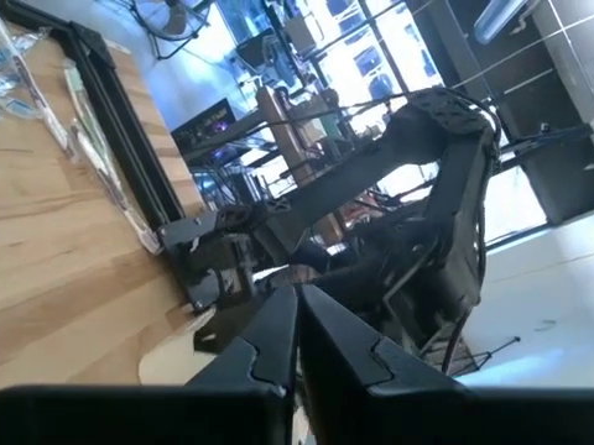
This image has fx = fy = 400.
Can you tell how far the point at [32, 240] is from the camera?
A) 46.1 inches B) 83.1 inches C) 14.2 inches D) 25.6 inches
C
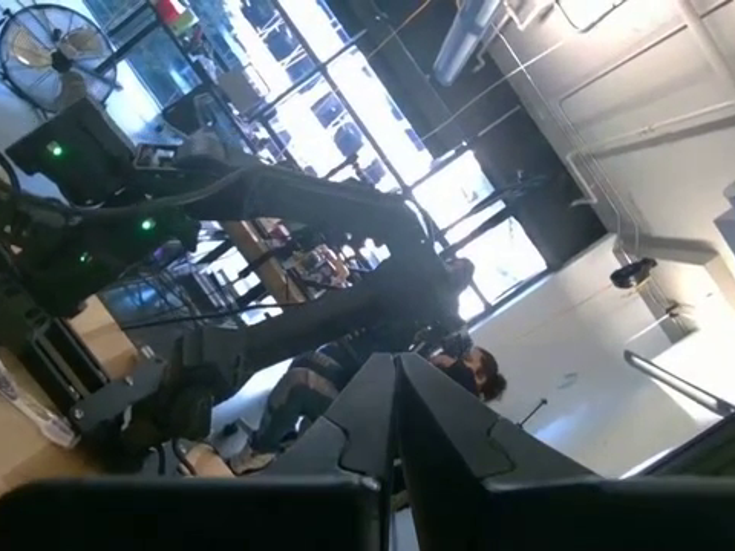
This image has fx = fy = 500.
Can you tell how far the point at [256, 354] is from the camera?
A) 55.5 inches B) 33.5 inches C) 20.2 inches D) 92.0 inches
C
